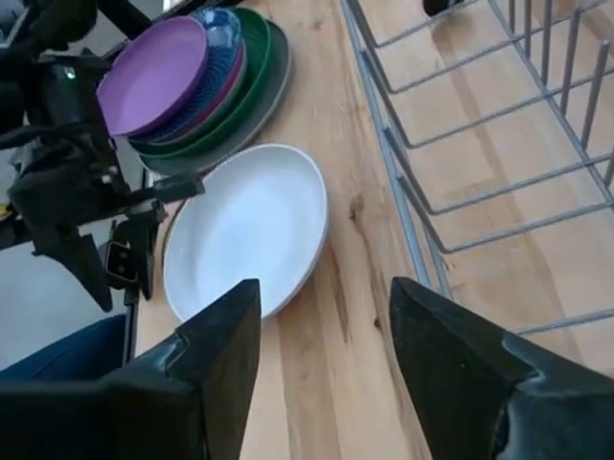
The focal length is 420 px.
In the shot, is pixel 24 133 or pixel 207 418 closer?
pixel 207 418

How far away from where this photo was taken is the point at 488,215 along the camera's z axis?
340 mm

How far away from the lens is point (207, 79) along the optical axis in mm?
515

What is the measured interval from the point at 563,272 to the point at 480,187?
92mm

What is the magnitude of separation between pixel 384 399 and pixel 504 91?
286mm

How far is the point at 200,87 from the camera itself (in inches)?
20.24

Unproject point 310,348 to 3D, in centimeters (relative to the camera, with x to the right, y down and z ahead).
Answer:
(0.2, 10.3, 36.3)

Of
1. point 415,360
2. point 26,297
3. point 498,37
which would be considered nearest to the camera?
point 415,360

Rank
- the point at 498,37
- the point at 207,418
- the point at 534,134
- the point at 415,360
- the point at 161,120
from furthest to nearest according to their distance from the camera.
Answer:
the point at 161,120 → the point at 498,37 → the point at 534,134 → the point at 415,360 → the point at 207,418

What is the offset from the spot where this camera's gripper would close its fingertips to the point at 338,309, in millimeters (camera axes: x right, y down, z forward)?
(21, 51, 256)

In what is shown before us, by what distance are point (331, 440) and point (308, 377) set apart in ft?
0.169

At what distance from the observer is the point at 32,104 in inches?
12.43

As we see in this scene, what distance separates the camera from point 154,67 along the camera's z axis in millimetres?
593

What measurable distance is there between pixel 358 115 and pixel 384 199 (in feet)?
0.370

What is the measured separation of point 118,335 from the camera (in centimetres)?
47.9

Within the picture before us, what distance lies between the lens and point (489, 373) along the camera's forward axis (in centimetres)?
6.5

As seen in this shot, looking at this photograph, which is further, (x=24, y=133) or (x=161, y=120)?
(x=161, y=120)

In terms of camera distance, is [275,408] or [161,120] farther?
[161,120]

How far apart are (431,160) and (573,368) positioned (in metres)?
0.338

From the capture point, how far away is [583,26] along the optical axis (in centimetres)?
37.1

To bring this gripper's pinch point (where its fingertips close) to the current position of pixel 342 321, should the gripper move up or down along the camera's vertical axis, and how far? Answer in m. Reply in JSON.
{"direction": "down", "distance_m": 0.060}

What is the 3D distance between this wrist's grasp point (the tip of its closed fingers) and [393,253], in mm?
263

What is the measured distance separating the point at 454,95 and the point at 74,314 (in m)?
1.434

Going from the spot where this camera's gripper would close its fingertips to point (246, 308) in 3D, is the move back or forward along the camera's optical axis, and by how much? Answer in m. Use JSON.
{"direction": "back", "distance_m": 0.022}

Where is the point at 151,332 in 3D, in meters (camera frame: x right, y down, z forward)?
(-0.173, 0.114, 0.455)

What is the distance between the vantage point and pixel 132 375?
0.193 feet

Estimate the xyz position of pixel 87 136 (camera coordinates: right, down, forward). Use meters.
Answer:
(-0.171, -0.073, 0.316)
